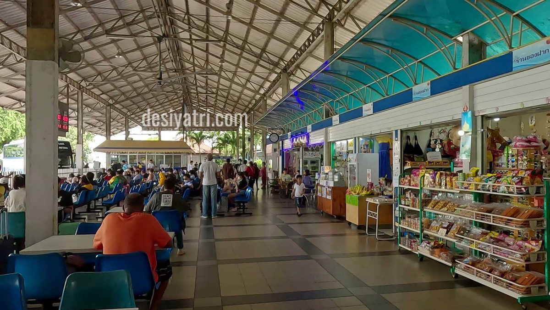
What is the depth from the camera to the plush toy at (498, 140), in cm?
519.9
